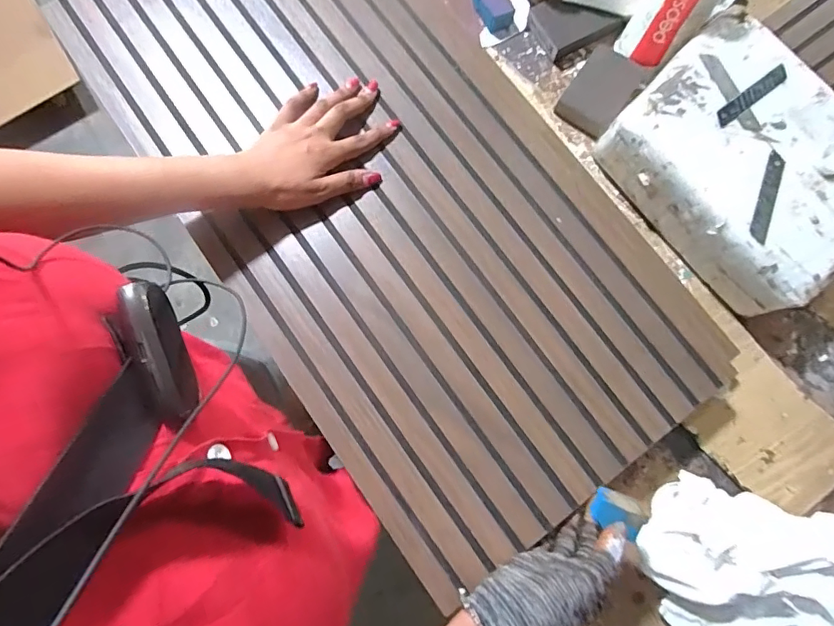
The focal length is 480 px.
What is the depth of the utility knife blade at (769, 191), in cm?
48.3
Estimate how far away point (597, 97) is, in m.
0.602
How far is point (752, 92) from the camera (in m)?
0.498
